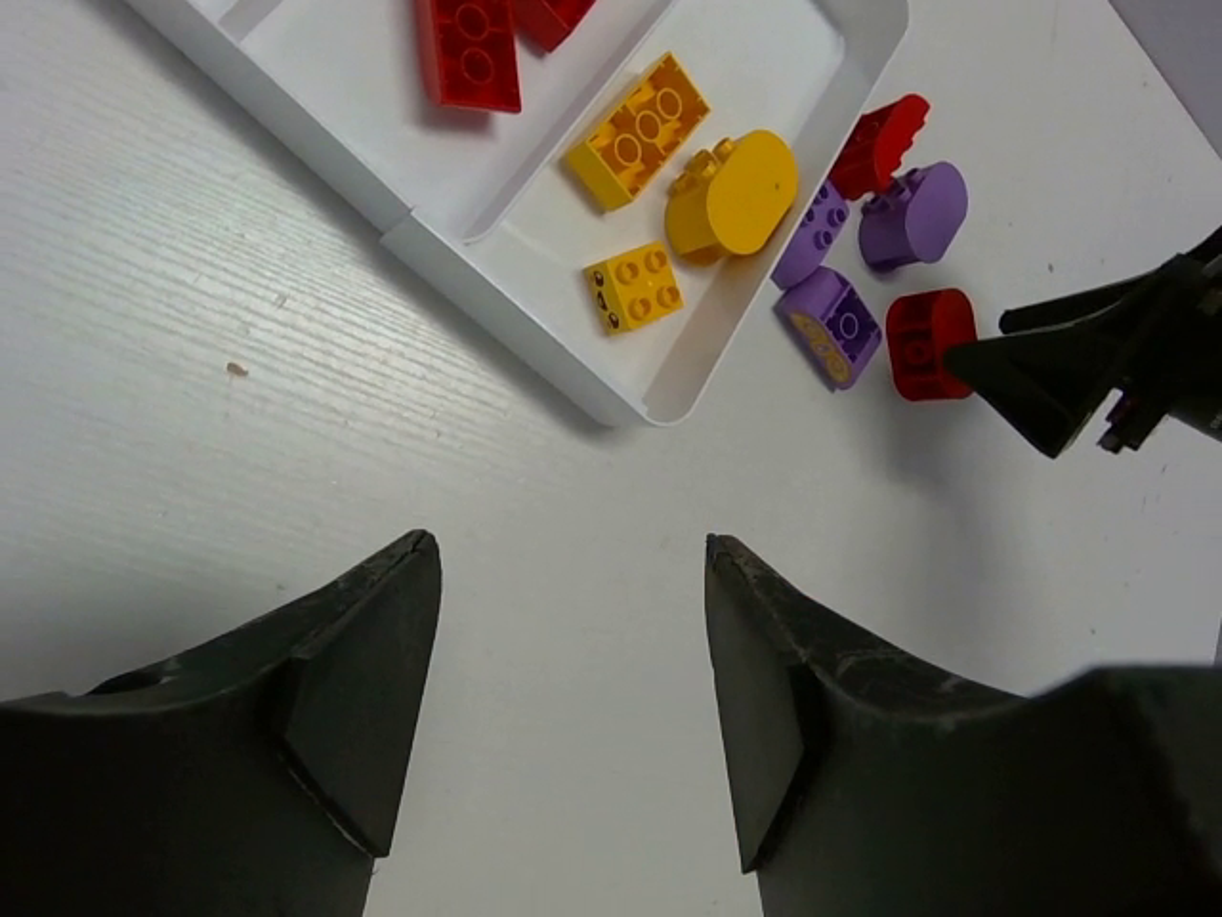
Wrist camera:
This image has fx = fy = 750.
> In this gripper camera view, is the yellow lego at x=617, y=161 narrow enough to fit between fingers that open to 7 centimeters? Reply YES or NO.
YES.
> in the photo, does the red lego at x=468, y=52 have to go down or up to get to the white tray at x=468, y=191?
Down.
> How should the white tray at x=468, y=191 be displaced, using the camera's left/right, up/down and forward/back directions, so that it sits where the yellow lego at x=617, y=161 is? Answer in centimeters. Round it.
Right 6 centimeters, up 2 centimeters and forward 1 centimeter.
